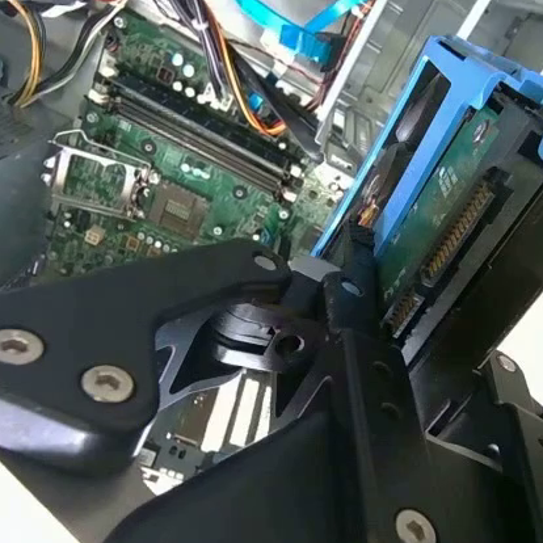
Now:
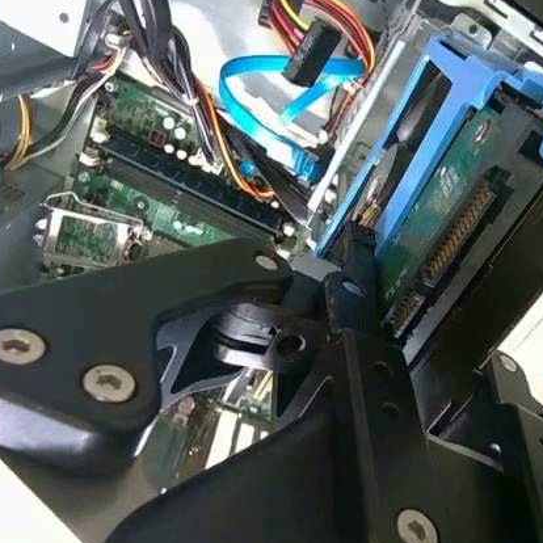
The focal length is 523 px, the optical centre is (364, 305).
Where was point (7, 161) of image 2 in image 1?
[16, 99]
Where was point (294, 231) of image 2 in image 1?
[301, 172]
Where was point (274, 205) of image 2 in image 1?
[282, 145]
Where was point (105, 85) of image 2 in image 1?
[114, 20]
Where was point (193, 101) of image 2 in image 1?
[203, 26]
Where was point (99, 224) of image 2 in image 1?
[107, 167]
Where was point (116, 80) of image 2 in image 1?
[125, 15]
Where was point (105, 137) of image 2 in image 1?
[114, 72]
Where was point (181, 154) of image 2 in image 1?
[190, 92]
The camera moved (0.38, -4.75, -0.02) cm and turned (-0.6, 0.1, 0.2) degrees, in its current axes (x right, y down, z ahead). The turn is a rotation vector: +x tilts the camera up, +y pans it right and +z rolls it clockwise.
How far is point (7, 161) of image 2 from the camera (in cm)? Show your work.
In image 1: (16, 99)
Lens distortion: too large to triangulate
Depth by eye: about 35.9 cm
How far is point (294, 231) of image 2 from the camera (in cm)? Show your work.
In image 1: (301, 172)
Lens distortion: small
Without the rotation = (301, 172) rotated by (0.6, -0.1, -0.2) degrees = (299, 166)
Disparity in y = 166 - 231 = -65 px
Pixels from centre = 166 - 305 = -139 px
Depth = (focal length * move down - pixels from centre * move ahead) / disparity = (523 * (-4.75) - (-139) * (-0.02)) / (-65) = (-2484.25 - 2.78) / (-65) = -2487.03 / (-65) = 38.3 cm
